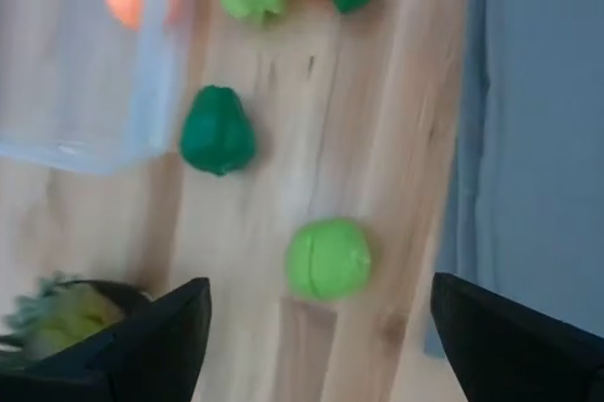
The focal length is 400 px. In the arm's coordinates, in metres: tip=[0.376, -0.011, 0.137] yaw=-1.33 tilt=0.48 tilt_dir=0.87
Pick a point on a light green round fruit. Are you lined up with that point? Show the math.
Light green round fruit: pixel (328, 258)
Going straight down, the gripper lands at: (363, 264)
Gap right in the image ≈ -0.019 m
Gap up in the image ≈ 0.004 m
Image right, in the arm's axes = (cos(yaw), sin(yaw)) = (cos(-1.33), sin(-1.33)) = (0.238, -0.971)
Image up, in the arm's axes = (-sin(yaw), cos(yaw)) = (0.971, 0.238)
Move = gap right × image right + gap up × image up = -0.019 × (0.238, -0.971) + 0.004 × (0.971, 0.238) = (-0.001, 0.019) m
New position = tip + move = (0.376, -0.011) + (-0.001, 0.019) = (0.375, 0.008) m
Length of the move = √((-0.001)² + 0.019²) = 0.019 m
Lined up (within 0.02 m)? 0.019 < 0.02, so yes
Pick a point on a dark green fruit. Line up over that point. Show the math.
Dark green fruit: pixel (215, 130)
Going straight down, the gripper lands at: (363, 264)
Gap right in the image ≈ -0.084 m
Gap up in the image ≈ 0.080 m
Image right, in the arm's axes = (cos(yaw), sin(yaw)) = (cos(-1.33), sin(-1.33)) = (0.238, -0.971)
Image up, in the arm's axes = (-sin(yaw), cos(yaw)) = (0.971, 0.238)
Move = gap right × image right + gap up × image up = -0.084 × (0.238, -0.971) + 0.080 × (0.971, 0.238) = (0.058, 0.101) m
New position = tip + move = (0.376, -0.011) + (0.058, 0.101) = (0.434, 0.090) m
Length of the move = √(0.058² + 0.101²) = 0.116 m
Already lined up (within 0.02 m)? 0.116 ≥ 0.02, so no
